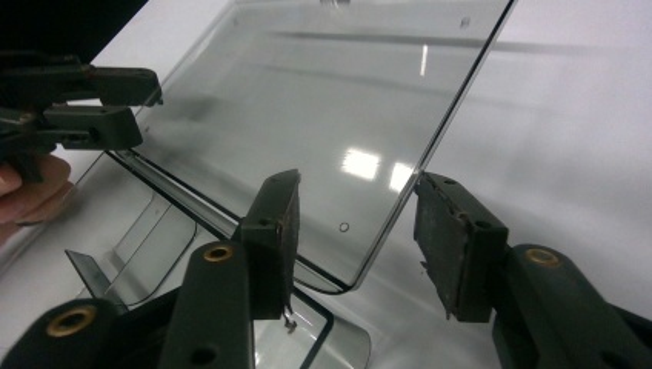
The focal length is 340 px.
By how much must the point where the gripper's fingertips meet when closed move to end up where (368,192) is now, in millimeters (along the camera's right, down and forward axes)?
(11, -2, 43)

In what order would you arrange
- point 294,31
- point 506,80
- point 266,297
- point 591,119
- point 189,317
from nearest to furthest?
point 189,317 < point 266,297 < point 591,119 < point 506,80 < point 294,31

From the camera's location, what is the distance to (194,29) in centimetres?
34.9

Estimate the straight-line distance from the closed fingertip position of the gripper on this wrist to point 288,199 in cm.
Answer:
3.3

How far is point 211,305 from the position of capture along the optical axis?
55 mm

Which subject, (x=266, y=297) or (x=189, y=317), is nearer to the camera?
(x=189, y=317)

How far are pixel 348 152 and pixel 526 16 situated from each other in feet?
0.371

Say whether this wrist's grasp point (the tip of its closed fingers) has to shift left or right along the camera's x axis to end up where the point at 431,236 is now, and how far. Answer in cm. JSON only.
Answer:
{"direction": "right", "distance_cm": 1.9}

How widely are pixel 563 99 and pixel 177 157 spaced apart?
0.230 metres

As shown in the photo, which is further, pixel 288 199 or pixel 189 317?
pixel 288 199

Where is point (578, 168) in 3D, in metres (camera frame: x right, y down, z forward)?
(0.093, -0.006, 0.122)

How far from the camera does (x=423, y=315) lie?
0.119m

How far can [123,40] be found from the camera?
436mm

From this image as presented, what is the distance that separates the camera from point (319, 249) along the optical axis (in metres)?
0.151

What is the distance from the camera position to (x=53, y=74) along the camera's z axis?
0.665 ft

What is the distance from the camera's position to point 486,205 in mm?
129

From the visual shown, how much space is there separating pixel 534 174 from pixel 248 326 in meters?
0.123

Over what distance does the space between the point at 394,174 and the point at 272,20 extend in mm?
202

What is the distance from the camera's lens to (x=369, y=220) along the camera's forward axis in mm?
148

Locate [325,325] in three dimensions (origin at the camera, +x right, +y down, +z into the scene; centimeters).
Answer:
(0.0, 3.7, 8.7)

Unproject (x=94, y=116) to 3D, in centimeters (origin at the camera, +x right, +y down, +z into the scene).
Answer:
(-11.5, -3.4, 16.5)

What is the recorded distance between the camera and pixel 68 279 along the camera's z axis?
0.226 m

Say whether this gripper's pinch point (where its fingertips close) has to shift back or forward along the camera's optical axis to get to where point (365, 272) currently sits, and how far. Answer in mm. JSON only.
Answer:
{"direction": "forward", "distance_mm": 21}

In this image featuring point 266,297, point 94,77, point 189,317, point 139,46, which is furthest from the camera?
point 139,46

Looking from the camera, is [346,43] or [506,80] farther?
[346,43]

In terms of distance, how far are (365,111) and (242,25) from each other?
0.621 ft

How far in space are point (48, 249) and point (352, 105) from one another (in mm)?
257
